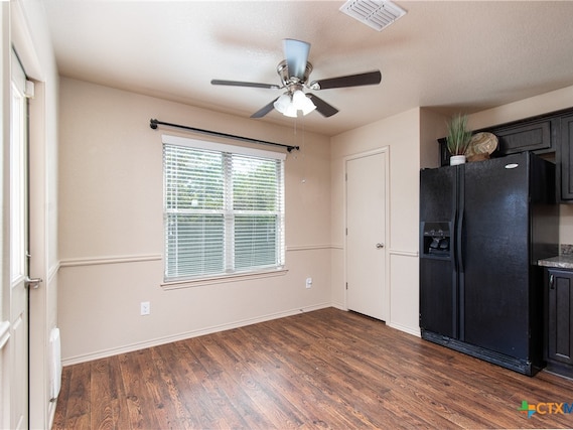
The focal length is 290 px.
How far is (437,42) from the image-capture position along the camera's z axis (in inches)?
83.3

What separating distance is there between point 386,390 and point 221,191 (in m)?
2.52

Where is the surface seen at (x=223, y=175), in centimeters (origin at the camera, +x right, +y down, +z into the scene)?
(-75, -47, 345)

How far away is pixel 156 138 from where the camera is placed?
3.01 m

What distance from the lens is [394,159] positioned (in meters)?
3.59

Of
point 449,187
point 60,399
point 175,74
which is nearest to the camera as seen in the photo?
point 60,399

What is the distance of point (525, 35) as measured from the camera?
203cm

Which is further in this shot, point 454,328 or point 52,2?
point 454,328

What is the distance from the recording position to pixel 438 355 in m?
2.80

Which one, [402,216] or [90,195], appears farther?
[402,216]

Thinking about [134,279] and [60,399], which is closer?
[60,399]

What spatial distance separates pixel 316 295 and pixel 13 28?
3956 millimetres

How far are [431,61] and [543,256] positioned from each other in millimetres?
1966

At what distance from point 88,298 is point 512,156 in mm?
3996

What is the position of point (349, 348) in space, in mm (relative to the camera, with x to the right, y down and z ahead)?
(638, 1347, 2943)

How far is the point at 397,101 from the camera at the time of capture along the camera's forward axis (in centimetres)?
315

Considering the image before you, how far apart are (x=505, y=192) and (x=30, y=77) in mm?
3604

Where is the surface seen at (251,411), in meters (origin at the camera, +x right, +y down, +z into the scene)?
(-0.24, 1.34, 1.98)

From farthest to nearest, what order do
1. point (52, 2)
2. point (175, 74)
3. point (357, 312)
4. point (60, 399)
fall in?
point (357, 312) → point (175, 74) → point (60, 399) → point (52, 2)

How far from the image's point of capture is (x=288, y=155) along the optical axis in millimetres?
3997

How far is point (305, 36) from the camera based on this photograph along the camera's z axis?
2035 millimetres

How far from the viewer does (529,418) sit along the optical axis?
75.7 inches

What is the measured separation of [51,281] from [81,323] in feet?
2.61
